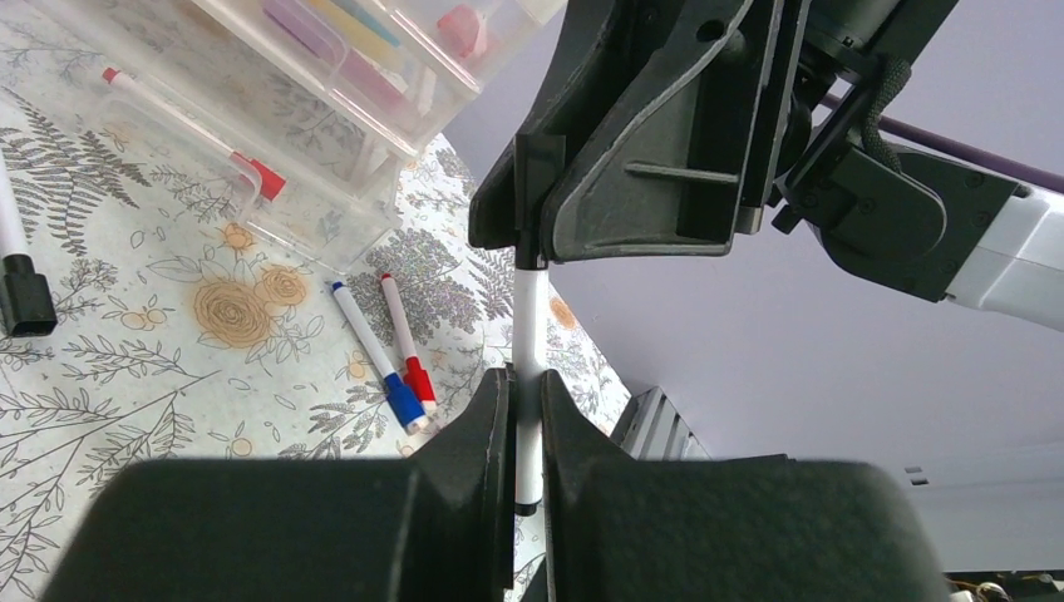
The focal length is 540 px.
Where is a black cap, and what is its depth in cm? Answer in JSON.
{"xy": [28, 306], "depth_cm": 21.2}
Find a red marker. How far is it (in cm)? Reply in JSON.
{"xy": [415, 379], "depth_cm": 35.4}
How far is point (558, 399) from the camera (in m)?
0.12
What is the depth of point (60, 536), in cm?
19.0
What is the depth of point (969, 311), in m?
0.56
